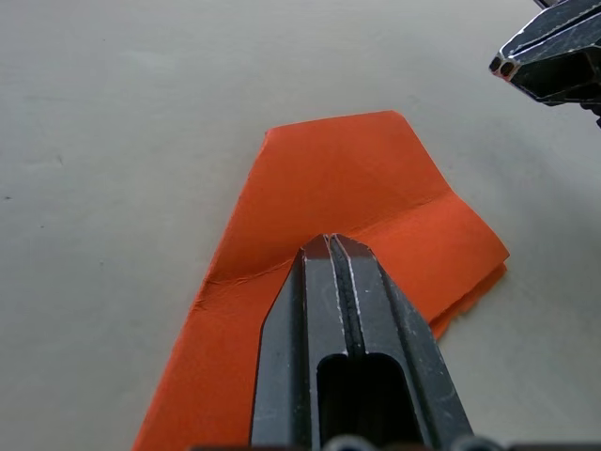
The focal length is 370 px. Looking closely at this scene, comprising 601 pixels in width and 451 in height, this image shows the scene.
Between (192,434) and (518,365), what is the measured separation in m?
0.092

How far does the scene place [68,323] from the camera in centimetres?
7.7

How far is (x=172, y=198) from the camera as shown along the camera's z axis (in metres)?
0.099

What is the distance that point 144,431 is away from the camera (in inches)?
2.86

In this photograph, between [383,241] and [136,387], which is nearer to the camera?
[136,387]

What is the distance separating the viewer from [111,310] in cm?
8.1

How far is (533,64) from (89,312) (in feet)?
0.487

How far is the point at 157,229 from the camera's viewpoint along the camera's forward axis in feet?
0.307

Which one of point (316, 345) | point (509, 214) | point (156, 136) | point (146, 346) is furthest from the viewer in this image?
point (509, 214)

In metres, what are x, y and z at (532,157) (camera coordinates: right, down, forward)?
(0.117, -0.032, 0.182)

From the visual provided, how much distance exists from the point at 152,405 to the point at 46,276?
37 mm

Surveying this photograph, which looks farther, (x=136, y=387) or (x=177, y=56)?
(x=177, y=56)

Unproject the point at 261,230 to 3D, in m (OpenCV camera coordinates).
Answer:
(-0.010, 0.002, 0.102)

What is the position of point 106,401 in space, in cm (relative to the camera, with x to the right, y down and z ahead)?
(-3.7, 3.5, 7.2)

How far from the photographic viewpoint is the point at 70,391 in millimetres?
71

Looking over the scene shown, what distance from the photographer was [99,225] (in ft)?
0.295

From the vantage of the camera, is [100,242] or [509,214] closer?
[100,242]

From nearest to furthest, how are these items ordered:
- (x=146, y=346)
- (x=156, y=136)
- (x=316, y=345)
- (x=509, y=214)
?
(x=316, y=345), (x=146, y=346), (x=156, y=136), (x=509, y=214)

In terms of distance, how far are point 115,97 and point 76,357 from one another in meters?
0.073

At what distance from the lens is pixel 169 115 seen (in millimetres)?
111

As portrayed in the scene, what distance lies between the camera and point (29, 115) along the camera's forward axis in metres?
0.097

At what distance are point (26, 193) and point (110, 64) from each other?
0.160 ft

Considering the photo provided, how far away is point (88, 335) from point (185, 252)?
0.028 m
